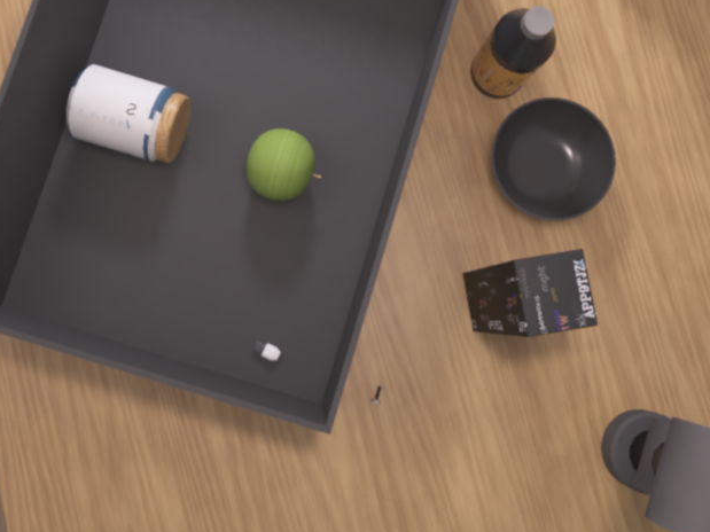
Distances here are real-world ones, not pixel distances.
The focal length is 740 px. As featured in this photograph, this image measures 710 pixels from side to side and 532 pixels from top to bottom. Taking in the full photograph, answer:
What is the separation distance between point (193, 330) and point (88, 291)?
130 mm

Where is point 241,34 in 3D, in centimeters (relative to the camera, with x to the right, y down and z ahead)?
(-13.8, -28.1, 87.9)

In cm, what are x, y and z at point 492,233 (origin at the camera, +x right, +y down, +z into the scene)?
(16.4, -3.9, 88.7)

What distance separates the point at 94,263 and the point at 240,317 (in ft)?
0.596

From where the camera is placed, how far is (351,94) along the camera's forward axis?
0.883 meters

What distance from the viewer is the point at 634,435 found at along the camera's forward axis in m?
0.847

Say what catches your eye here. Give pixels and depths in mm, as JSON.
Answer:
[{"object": "plug", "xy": [266, 351], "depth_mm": 847}, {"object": "bowl", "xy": [553, 158], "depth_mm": 894}, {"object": "bottle", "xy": [514, 52], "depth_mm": 775}, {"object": "jar", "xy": [127, 114], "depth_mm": 778}]

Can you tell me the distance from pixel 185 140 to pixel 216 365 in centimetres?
26.8

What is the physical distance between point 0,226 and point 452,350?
0.523 meters

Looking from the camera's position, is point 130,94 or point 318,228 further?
point 318,228

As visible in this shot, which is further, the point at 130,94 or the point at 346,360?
the point at 130,94

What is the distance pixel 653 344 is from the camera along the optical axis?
2.925 feet

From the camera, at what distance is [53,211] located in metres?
0.849

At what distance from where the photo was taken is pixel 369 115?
2.897ft

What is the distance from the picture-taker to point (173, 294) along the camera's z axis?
85.3cm

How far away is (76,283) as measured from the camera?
33.29 inches

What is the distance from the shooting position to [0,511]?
5.276ft
